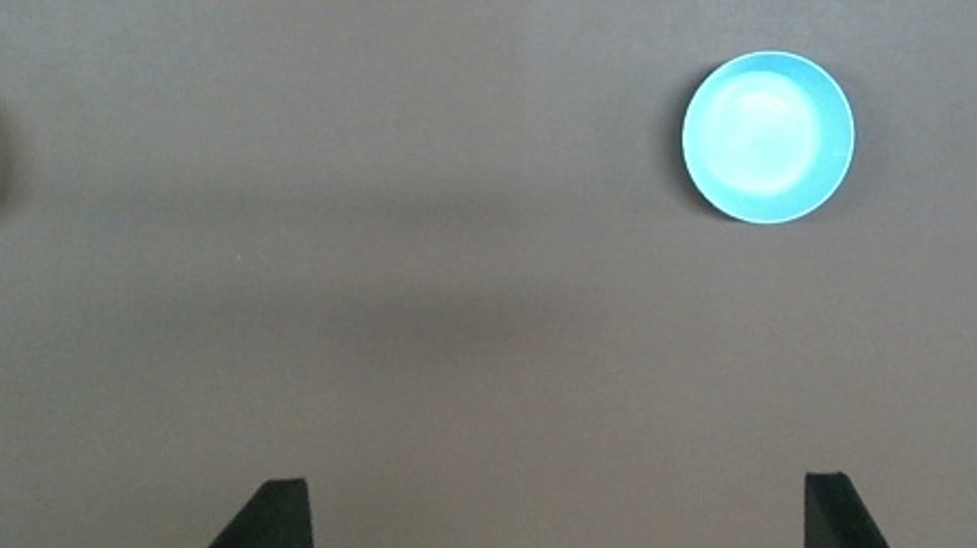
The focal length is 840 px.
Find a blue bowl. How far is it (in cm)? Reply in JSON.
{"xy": [770, 122], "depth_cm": 62.4}
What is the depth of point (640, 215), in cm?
63.5
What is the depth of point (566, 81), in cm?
62.3
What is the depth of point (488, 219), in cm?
63.3
